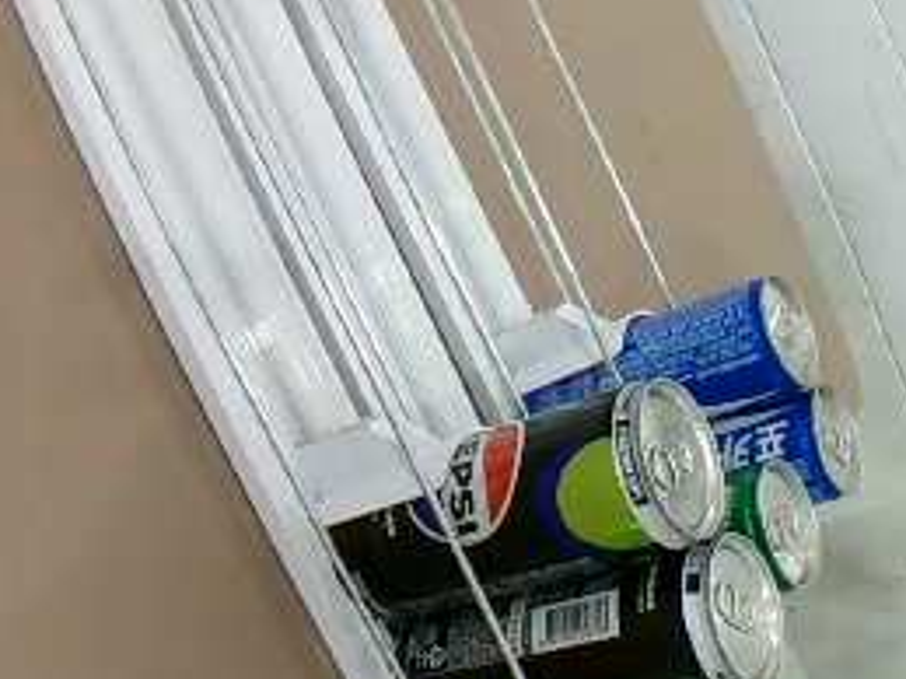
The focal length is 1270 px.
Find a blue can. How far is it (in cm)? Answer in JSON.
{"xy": [743, 344], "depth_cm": 52.2}
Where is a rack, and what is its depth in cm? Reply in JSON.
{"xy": [323, 267], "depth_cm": 49.3}
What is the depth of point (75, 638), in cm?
36.2
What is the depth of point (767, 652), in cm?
41.7
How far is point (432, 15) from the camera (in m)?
0.63
